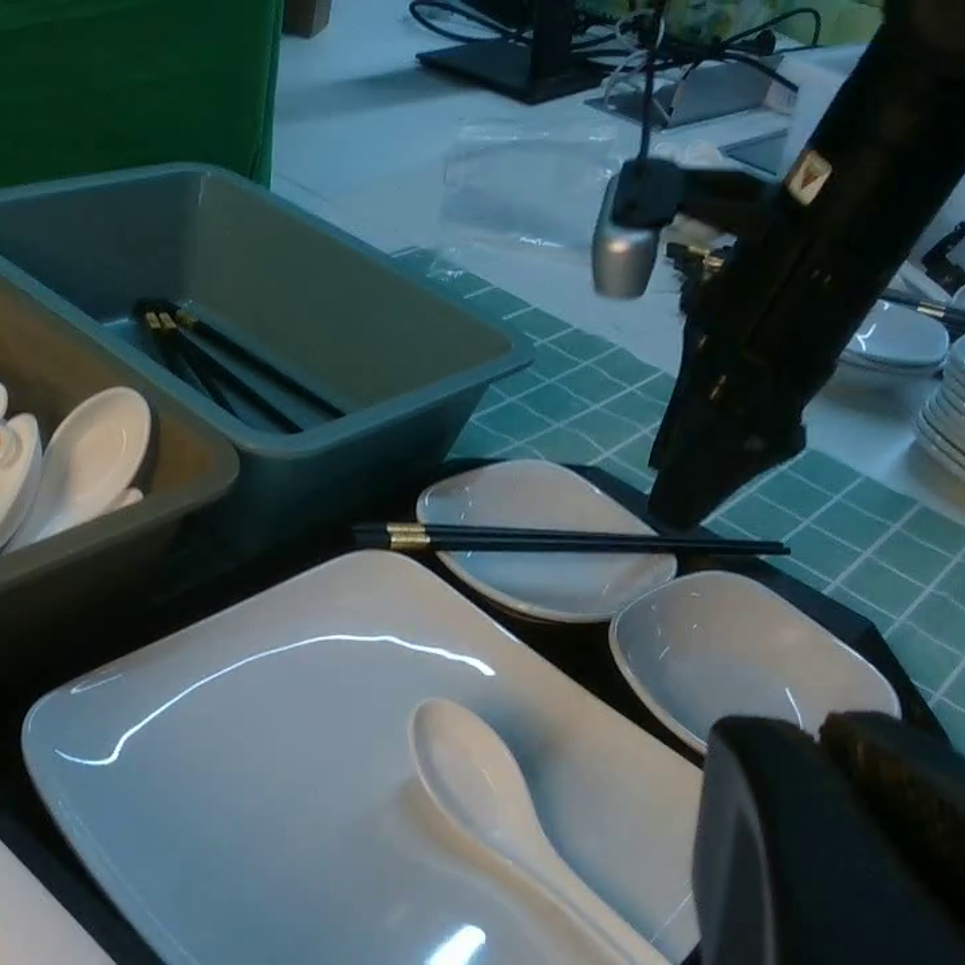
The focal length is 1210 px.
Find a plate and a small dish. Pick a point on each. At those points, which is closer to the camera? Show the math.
Plate: pixel (219, 759), depth ~ 51.0 cm
Small dish: pixel (725, 654), depth ~ 62.6 cm
Depths: 51.0 < 62.6
Answer: plate
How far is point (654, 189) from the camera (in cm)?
51.1
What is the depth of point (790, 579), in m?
0.675
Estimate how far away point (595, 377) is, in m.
0.909
